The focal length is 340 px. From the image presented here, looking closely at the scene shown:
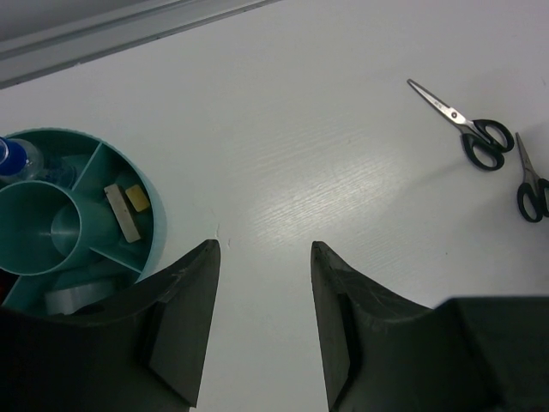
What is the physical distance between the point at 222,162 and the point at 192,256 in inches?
9.78

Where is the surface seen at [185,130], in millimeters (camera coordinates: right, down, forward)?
(-97, -85, 356)

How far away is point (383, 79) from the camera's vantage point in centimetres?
40.0

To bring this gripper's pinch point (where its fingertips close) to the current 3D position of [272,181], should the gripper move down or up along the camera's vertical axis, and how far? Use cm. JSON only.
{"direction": "up", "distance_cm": 4.8}

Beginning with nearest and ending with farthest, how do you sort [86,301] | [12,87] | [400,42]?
1. [86,301]
2. [12,87]
3. [400,42]

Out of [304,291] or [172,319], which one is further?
[304,291]

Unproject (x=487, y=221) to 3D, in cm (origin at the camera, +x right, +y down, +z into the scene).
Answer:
(25.9, 1.4, 40.8)

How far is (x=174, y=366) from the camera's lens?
86mm

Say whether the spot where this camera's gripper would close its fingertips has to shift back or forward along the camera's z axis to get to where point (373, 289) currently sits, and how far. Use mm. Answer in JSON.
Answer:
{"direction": "back", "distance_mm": 61}

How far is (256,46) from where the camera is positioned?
14.84 inches

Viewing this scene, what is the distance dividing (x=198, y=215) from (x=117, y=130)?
0.121 metres

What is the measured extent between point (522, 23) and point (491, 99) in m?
0.121

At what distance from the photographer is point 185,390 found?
9.6 cm

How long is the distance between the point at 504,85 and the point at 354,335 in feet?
1.623

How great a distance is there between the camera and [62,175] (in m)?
0.255

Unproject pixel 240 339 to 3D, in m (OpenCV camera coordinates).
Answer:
(-0.038, 0.134, 0.348)

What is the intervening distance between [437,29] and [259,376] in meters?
0.464

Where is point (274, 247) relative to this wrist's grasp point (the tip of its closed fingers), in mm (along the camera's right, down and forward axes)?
(4, 23, 212)

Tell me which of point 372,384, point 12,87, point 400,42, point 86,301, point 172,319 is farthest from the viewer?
point 400,42

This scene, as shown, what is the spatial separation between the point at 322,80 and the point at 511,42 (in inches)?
10.60

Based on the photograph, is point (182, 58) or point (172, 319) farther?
point (182, 58)

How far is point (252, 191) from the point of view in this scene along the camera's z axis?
362mm

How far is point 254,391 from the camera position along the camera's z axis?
1.136 feet

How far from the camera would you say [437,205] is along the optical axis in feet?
1.308

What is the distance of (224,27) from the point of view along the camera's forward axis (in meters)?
0.373

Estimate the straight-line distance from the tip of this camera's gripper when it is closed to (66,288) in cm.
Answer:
19.4

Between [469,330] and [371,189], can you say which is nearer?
[469,330]
